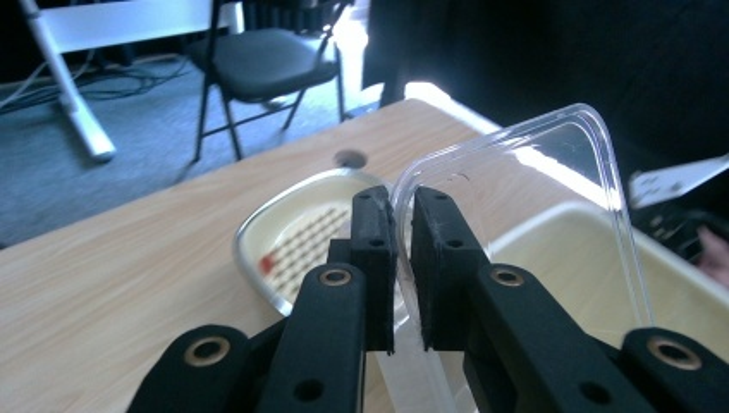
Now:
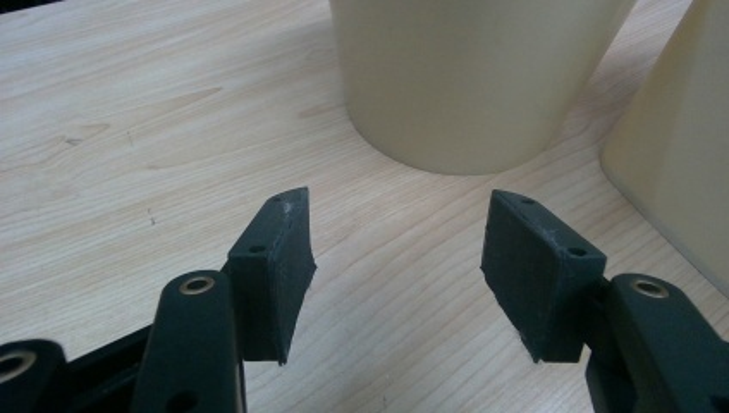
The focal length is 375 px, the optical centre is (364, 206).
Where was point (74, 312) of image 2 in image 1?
out of view
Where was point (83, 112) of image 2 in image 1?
[50, 383]
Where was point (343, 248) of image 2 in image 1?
out of view
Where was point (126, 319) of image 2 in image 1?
out of view
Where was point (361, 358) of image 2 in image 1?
out of view
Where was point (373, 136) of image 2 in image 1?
hidden
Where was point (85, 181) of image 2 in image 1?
out of view
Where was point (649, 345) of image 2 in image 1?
on the gripper
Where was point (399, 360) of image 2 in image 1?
out of view
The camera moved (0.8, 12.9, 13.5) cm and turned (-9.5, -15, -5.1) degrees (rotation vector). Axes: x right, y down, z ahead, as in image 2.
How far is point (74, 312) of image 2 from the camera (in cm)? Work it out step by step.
In image 1: out of view, so can't triangulate
Estimated depth ≈ 16.4 cm
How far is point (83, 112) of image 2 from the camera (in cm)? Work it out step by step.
In image 1: (50, 383)
Lens distortion: small
Corrected for the turn = (50, 383) rotated by (9.5, 15, 5.1) degrees = (192, 273)
Shift in y = 273 − 112 = 161 px
Pixels from centre = 273 − 206 = 67 px
Depth = (focal length × move down − pixels from centre × move ahead) / shift = (375 × 12.9 − 67 × 13.5) / 161 = (4837.5 − 904.5) / 161 = 3933 / 161 = 24.4 cm
